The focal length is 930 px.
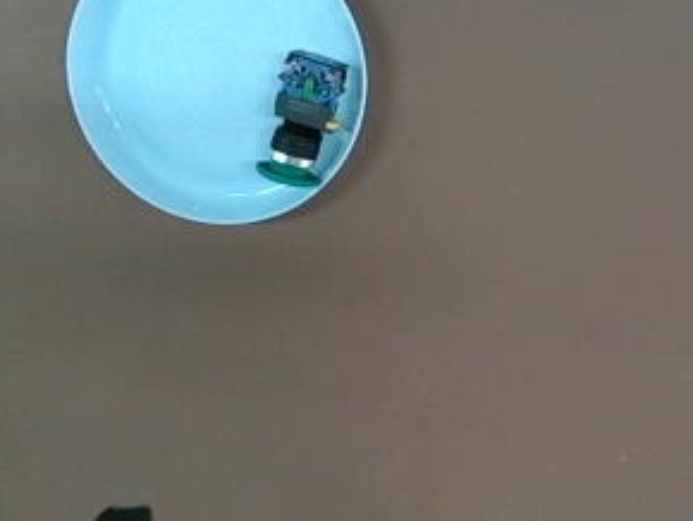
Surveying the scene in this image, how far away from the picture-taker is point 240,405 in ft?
2.158

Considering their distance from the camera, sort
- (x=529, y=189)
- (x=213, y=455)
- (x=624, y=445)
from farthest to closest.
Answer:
(x=213, y=455), (x=624, y=445), (x=529, y=189)

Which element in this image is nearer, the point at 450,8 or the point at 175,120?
the point at 450,8

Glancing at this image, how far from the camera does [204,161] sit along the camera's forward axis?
60.7cm

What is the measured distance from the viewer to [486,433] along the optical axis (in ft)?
2.058

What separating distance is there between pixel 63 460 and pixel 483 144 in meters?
0.372

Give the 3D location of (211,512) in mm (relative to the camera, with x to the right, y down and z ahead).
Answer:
(-91, 175, 689)

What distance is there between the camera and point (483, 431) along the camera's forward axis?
0.627m

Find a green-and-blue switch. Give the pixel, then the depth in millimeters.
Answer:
(302, 111), 553 millimeters

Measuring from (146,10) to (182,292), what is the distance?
184 mm

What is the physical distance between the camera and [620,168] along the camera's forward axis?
1.816 feet

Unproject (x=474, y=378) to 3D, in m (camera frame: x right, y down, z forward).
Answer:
(0.086, 0.078, 0.617)

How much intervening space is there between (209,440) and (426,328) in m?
0.174

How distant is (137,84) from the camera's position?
600mm

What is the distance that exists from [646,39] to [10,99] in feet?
1.322

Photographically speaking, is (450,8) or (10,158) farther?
(10,158)

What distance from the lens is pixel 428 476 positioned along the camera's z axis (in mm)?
646

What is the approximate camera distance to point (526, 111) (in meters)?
0.555
